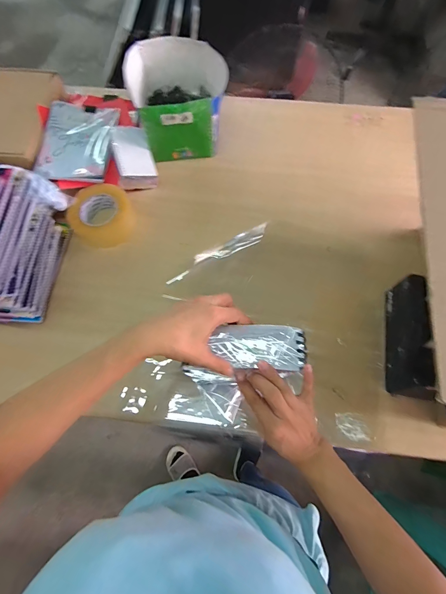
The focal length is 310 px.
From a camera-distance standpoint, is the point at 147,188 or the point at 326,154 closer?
the point at 147,188

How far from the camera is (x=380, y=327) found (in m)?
0.608

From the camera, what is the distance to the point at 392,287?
23.67 inches

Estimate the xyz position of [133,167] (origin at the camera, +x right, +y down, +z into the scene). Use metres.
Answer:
(-0.205, -0.295, 0.701)

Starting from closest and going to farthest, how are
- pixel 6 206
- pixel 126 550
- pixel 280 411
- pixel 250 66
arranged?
pixel 126 550 < pixel 280 411 < pixel 6 206 < pixel 250 66

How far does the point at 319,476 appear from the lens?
1.256 ft

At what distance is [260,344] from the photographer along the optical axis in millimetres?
396

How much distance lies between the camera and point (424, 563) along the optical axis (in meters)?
0.309

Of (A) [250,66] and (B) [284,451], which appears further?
(A) [250,66]

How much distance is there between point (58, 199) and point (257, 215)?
1.475 ft

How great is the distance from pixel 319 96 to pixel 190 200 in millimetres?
662

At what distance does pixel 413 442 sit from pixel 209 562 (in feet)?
1.673

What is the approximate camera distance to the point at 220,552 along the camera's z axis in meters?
0.220

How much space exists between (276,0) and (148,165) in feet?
5.938

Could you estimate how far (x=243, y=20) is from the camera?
186.2cm

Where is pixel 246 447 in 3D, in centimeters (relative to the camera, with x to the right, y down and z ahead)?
(10.2, 66.7, 136.1)

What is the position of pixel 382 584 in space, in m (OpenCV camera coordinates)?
(0.163, 0.293, 0.314)

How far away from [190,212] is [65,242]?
287 mm

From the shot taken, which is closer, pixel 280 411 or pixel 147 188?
pixel 280 411

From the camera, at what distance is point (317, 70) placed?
3.202ft

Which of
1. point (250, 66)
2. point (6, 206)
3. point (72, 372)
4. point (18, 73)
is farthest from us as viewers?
point (250, 66)

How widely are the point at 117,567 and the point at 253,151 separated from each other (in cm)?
87.5

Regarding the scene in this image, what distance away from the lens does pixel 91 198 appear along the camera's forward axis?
684 millimetres
